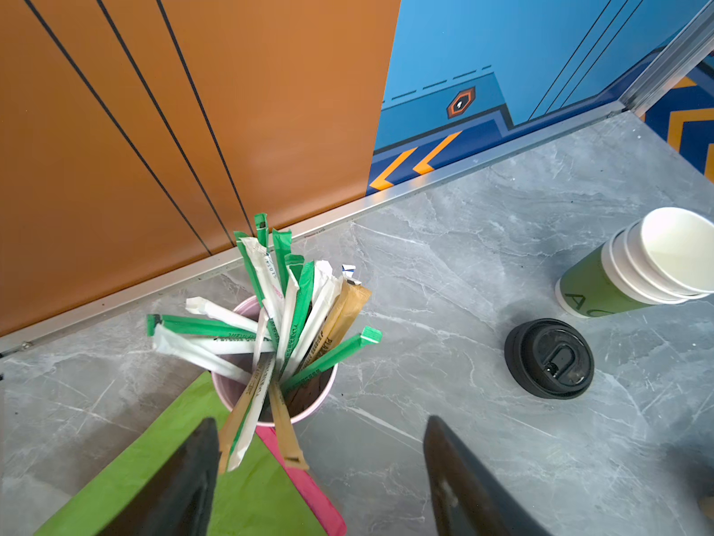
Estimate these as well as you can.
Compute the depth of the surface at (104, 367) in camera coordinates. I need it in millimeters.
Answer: 359 mm.
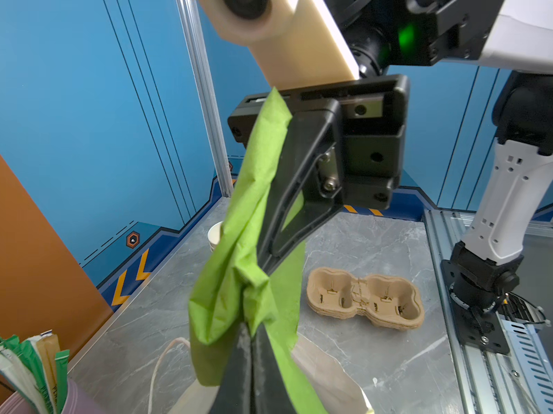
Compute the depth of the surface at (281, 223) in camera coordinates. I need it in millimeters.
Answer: 116 mm.
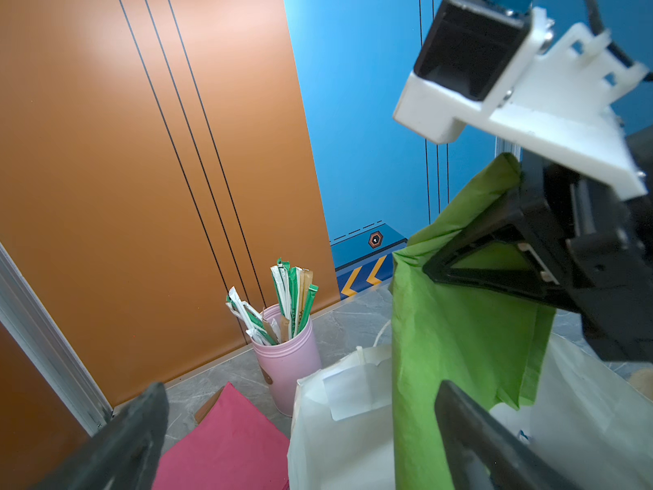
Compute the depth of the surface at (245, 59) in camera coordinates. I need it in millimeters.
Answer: 504 mm.
